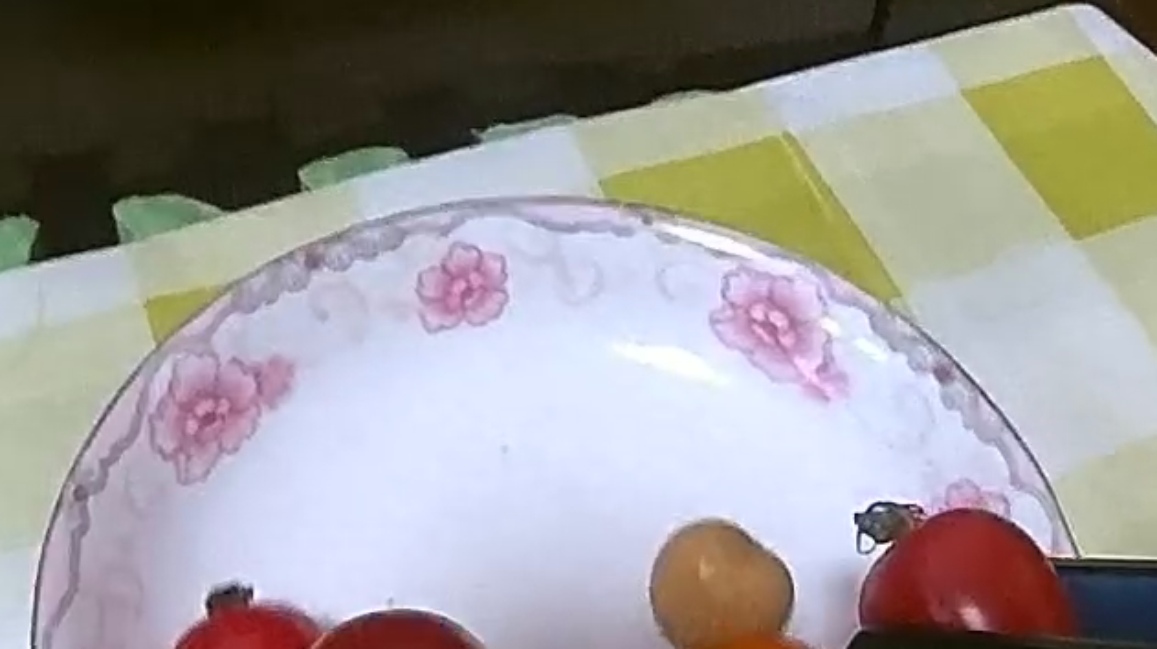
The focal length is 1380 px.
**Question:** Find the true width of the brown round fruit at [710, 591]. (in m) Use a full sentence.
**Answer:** The physical width of the brown round fruit at [710, 591] comes out to 0.025 m.

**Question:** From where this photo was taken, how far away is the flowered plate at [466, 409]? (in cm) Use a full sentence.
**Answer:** The camera sees the flowered plate at [466, 409] at a depth of 28.1 cm.

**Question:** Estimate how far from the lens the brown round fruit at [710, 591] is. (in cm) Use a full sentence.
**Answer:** The camera sees the brown round fruit at [710, 591] at a depth of 23.4 cm.

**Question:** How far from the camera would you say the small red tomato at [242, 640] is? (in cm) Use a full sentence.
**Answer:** From where the picture was taken, the small red tomato at [242, 640] is about 21.9 cm away.

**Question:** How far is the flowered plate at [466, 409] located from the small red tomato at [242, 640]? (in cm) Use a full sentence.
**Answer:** The vector from the flowered plate at [466, 409] to the small red tomato at [242, 640] has a length of 8.2 cm.

